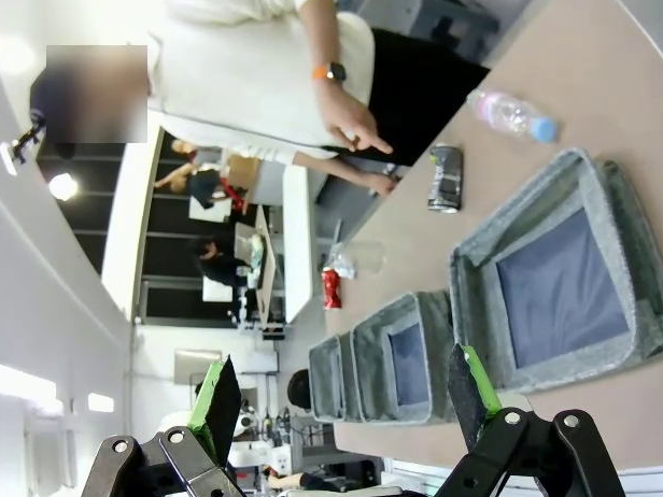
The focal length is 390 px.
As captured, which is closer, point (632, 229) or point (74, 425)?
point (632, 229)

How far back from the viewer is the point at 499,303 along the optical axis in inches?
20.85

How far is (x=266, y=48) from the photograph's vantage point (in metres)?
0.73

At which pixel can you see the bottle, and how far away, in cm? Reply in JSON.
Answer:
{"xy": [511, 114], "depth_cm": 48.3}

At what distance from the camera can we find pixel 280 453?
232.3cm

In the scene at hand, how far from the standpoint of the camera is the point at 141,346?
4999 mm

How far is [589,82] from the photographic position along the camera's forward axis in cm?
38.4

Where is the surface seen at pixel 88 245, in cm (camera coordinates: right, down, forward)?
(-324.2, -5.5, 459.9)

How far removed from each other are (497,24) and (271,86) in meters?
1.47

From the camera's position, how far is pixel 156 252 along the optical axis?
17.444 feet

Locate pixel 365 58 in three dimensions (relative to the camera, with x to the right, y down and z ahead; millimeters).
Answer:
(74, -411, 786)

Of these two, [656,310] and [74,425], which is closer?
[656,310]

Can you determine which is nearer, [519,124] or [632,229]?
[632,229]

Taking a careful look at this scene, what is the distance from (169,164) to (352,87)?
5.23m

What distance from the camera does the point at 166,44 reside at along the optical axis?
700 millimetres

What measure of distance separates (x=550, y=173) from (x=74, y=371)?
3844 mm

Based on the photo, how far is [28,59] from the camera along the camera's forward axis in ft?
9.28

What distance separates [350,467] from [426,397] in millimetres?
2163
